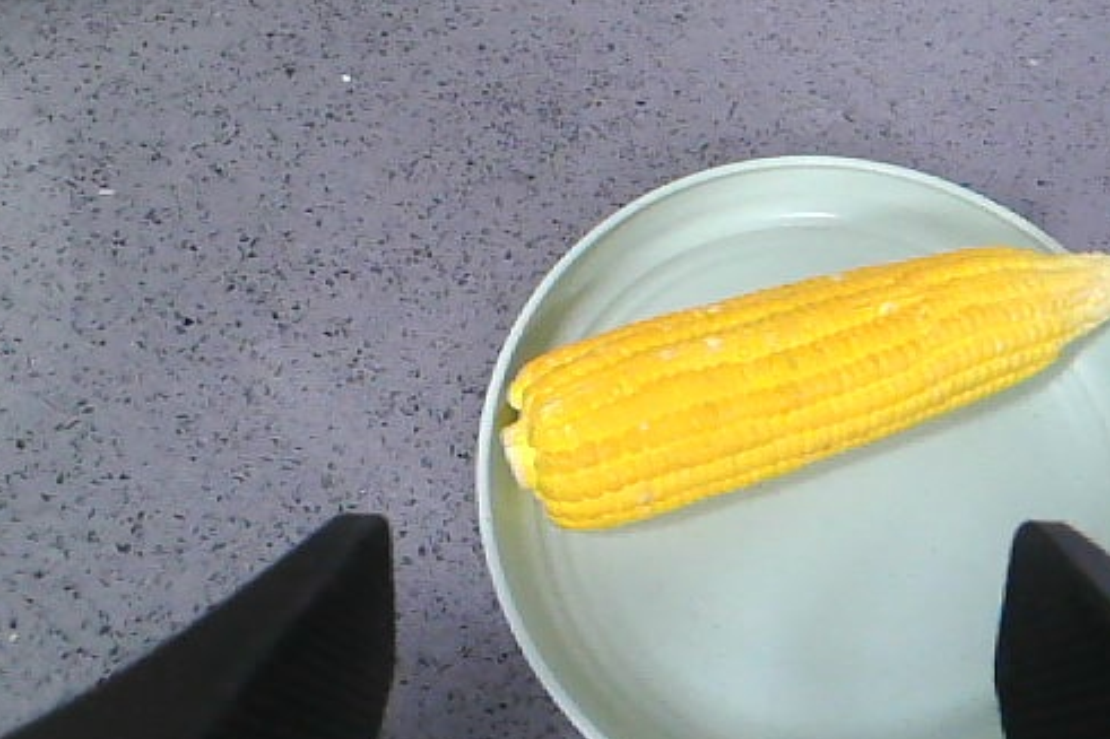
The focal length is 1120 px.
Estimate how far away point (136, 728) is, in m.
0.076
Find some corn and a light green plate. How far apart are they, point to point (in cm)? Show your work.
Corn: at (670, 412), depth ≈ 27.3 cm
Light green plate: at (769, 649), depth ≈ 28.7 cm
Difference in the image plane ≈ 6.7 cm
Depth difference = 28.7 - 27.3 = 1.4 cm
Total distance = sqrt(difference in the image plane^2 + depth difference^2) = sqrt(6.7^2 + 1.4^2) = 6.8 cm
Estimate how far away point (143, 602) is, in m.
0.286
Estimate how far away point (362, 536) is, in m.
0.109
